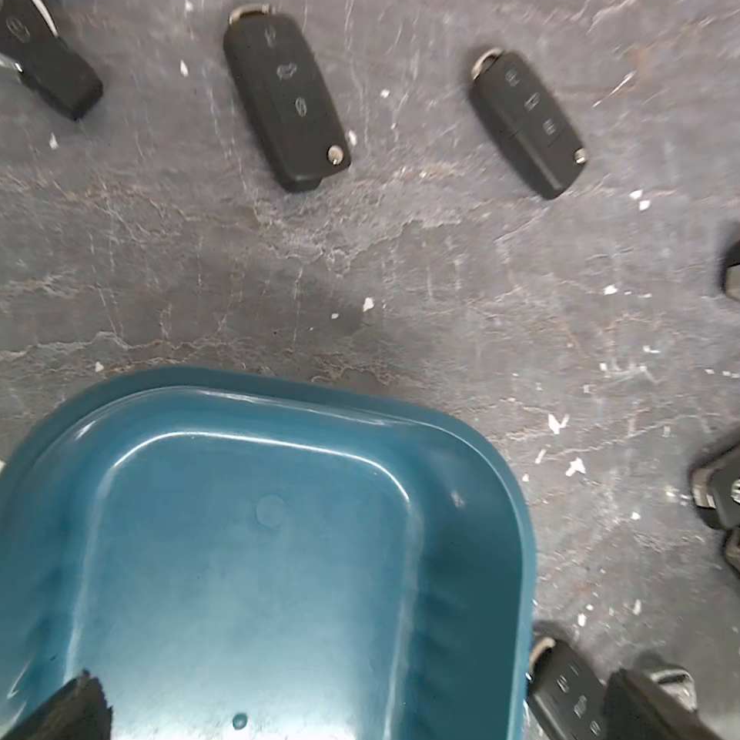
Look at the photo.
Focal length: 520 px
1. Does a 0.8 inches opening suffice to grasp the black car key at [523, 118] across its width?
No
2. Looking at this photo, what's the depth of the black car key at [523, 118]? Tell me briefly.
Estimated at 9.3 inches.
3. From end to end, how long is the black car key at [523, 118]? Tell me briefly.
2.7 inches or so.
